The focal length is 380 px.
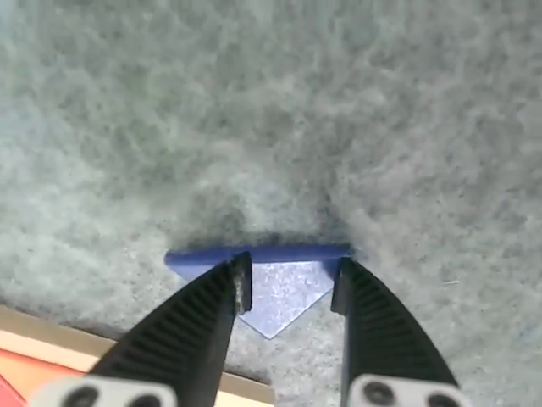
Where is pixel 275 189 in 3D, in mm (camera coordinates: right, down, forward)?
(3, -3, 113)

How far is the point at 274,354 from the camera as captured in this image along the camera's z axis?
0.152 metres

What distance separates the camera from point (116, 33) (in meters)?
0.090

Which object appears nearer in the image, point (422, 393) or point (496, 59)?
point (422, 393)

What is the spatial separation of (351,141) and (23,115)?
0.087m

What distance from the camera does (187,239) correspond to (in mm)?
122

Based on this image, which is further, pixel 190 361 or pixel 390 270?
pixel 390 270

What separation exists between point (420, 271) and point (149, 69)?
0.341 ft

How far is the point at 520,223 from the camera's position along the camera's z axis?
119 millimetres

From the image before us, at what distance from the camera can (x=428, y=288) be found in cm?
13.4

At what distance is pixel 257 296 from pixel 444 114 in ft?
0.256

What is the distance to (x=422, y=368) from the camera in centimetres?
8.1

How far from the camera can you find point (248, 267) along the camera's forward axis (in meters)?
0.120

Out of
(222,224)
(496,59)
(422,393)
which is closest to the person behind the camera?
(422,393)

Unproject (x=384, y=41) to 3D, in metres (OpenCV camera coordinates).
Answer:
(0.028, -0.037, 0.091)

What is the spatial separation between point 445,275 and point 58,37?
0.435ft

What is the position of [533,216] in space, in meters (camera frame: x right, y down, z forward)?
(0.082, 0.005, 0.118)

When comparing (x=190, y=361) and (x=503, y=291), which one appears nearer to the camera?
(x=190, y=361)

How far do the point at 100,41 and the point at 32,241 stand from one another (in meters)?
0.069

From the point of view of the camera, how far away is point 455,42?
0.299 ft

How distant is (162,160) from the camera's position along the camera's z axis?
10.8 centimetres

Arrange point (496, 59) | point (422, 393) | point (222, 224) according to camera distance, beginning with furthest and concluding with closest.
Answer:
point (222, 224)
point (496, 59)
point (422, 393)

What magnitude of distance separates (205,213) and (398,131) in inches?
2.36
